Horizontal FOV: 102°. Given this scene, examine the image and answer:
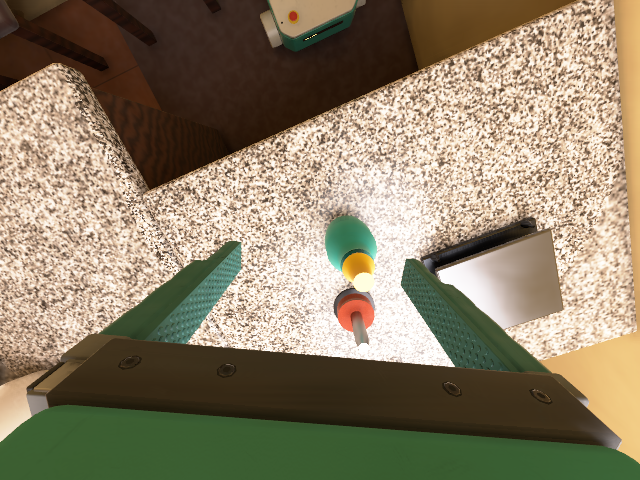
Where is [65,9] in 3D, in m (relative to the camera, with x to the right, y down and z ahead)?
(-1.237, -1.120, 1.264)

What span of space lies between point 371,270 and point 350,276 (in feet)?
0.118

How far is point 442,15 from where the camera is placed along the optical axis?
1004mm

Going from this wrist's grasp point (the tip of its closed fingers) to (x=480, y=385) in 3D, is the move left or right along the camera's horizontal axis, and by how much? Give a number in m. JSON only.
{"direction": "right", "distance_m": 0.041}

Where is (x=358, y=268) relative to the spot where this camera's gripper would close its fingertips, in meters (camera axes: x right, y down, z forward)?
(0.058, 0.025, 0.198)

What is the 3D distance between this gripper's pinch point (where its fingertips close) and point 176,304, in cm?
11.6

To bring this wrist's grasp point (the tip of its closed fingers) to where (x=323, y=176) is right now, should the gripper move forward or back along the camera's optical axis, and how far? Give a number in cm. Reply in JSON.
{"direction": "forward", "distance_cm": 39.3}

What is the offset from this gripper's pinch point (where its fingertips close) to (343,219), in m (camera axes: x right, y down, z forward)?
(0.050, -0.064, 0.369)

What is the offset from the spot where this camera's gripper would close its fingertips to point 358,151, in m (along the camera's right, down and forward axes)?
(0.084, -0.218, 0.378)

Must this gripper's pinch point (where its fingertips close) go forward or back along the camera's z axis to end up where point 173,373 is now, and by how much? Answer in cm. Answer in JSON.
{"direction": "back", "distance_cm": 14.4}

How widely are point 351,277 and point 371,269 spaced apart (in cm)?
3.8

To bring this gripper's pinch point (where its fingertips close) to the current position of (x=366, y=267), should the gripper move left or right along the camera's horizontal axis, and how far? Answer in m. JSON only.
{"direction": "right", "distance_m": 0.071}

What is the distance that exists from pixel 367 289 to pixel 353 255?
0.065 metres

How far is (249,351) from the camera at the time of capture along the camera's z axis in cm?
7.3

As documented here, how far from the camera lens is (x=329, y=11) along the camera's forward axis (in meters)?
1.087

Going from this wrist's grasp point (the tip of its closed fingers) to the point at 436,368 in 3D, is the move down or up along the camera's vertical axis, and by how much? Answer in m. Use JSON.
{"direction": "down", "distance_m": 0.018}

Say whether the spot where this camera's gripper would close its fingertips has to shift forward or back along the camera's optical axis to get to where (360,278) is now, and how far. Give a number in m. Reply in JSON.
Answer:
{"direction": "forward", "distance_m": 0.182}

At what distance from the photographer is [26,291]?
68.1 cm

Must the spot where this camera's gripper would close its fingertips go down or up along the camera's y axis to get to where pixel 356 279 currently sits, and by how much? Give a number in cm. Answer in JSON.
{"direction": "down", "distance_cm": 4.0}

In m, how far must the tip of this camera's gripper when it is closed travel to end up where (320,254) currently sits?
0.447
